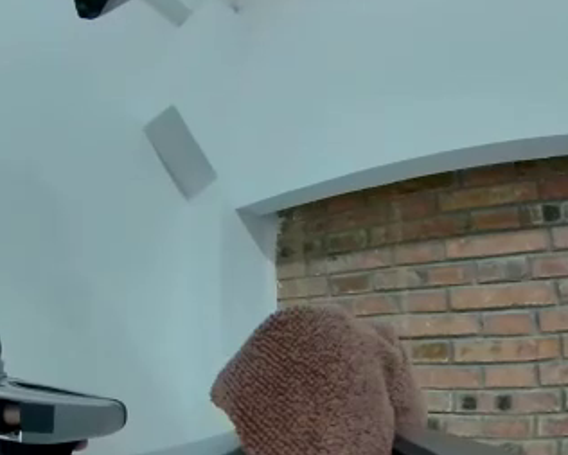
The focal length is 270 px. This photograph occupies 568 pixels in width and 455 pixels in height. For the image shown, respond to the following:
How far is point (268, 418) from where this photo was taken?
0.059 metres

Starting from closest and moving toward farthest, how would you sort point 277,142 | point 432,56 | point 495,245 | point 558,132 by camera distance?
point 558,132 < point 495,245 < point 432,56 < point 277,142

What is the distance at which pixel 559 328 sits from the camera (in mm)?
365

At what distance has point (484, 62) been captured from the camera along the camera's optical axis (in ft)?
1.578

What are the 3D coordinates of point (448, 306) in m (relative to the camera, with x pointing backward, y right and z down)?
(-0.525, 0.373, 0.168)

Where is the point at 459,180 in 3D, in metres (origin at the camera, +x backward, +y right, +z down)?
(-0.592, 0.421, -0.133)

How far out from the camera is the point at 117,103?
759mm

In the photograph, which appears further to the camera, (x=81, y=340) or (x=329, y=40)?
(x=329, y=40)

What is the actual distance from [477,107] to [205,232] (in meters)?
0.721

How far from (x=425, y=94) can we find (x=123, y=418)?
2.364ft

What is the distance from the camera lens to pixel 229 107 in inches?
35.73

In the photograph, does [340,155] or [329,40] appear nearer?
[340,155]

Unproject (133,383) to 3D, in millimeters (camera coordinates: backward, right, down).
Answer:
(-570, -389, 364)

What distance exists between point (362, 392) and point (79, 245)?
740 mm

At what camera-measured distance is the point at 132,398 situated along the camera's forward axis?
550 millimetres

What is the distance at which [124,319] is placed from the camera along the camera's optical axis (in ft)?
2.038

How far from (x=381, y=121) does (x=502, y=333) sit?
54.5 cm

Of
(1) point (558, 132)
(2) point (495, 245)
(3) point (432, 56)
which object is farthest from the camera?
(3) point (432, 56)

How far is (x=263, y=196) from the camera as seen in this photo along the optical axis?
29.08 inches

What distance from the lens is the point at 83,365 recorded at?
1.667 ft

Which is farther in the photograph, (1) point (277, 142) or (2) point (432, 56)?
(1) point (277, 142)

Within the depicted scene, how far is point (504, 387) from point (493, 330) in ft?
0.440

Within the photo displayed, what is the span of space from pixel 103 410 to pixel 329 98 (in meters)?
0.753
